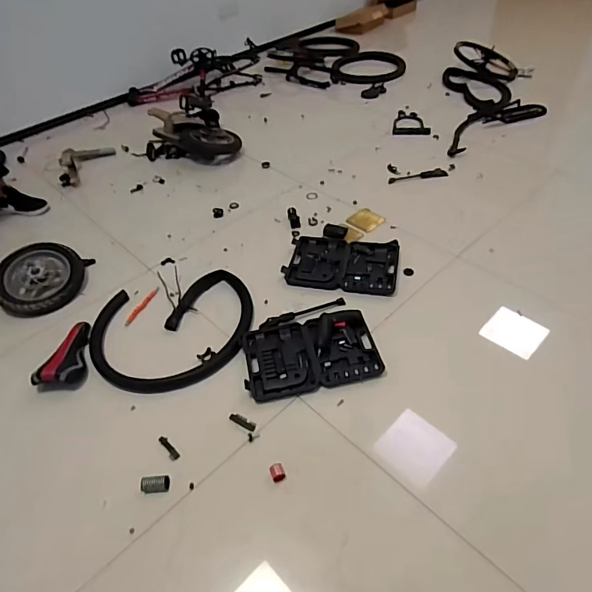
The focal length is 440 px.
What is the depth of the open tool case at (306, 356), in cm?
130.5
